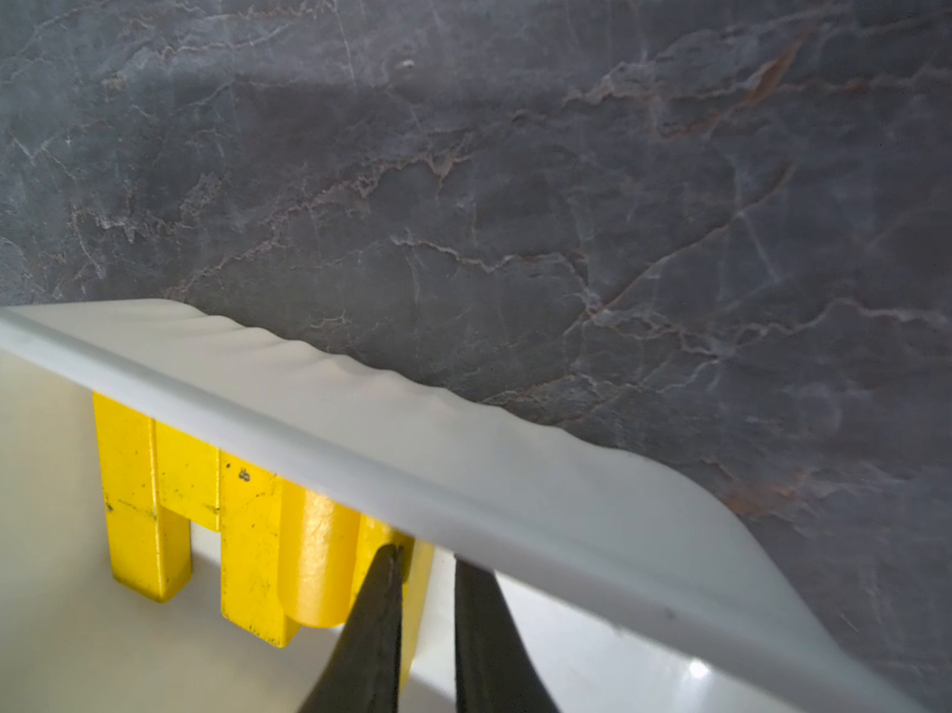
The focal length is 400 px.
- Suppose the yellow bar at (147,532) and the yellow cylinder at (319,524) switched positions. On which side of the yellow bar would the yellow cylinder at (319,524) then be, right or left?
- left
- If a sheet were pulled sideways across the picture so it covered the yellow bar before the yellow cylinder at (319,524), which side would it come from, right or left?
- left
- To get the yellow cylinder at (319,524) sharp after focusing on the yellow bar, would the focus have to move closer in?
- yes
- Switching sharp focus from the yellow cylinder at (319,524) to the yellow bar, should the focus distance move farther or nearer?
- farther
